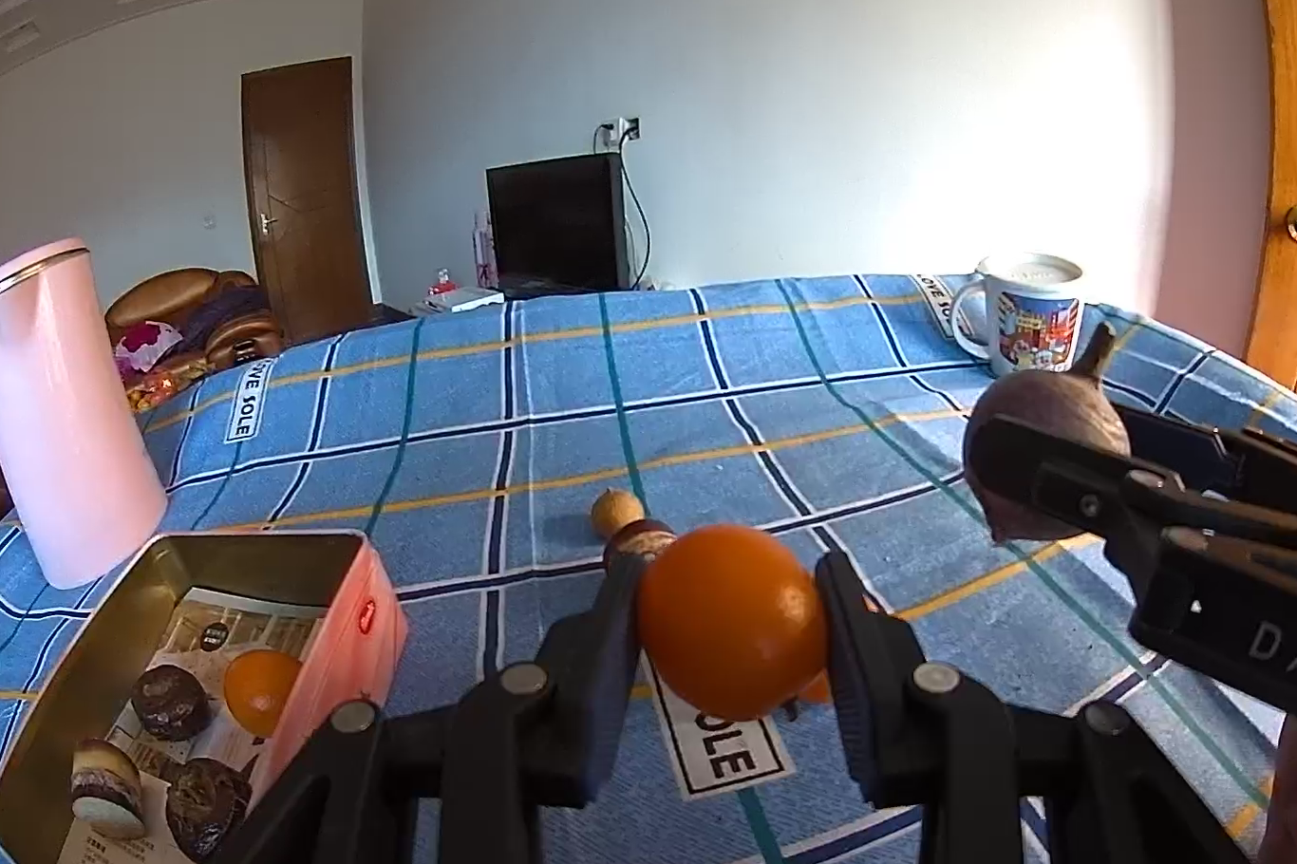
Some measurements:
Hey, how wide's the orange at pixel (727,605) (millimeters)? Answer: 33 mm
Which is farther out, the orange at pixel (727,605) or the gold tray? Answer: the gold tray
